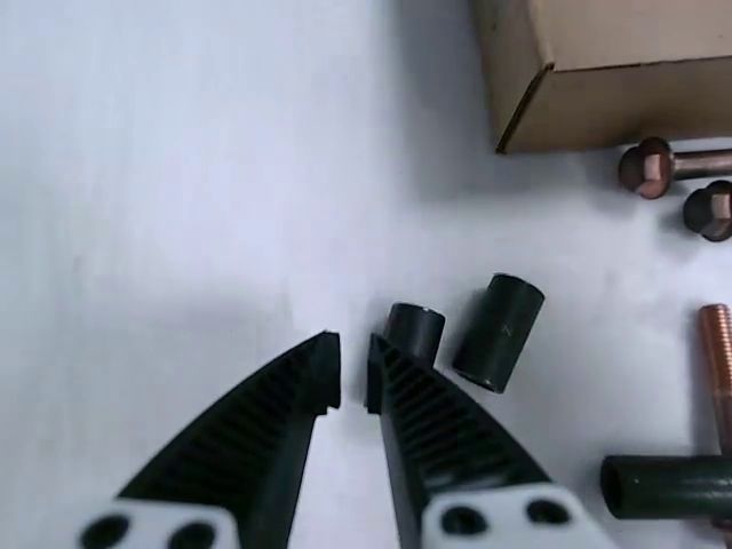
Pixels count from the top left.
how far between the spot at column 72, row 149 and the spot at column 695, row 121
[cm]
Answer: roughly 21.3 cm
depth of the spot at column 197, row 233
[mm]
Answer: roughly 178 mm
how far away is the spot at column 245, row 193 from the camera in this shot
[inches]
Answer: roughly 7.1 in
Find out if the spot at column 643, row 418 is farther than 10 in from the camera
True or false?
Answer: false
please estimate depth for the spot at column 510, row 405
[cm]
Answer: roughly 16.7 cm
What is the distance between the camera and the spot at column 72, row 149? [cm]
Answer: roughly 18.4 cm
